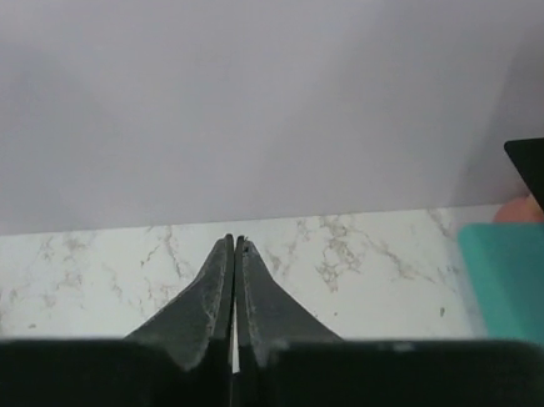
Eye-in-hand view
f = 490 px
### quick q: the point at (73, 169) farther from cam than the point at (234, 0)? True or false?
true

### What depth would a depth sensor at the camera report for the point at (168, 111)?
61.5 centimetres

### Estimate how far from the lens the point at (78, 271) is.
76.2 centimetres

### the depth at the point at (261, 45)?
54.4 centimetres

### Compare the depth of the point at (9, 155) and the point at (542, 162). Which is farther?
the point at (9, 155)

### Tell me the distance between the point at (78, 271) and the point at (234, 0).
49.4 centimetres

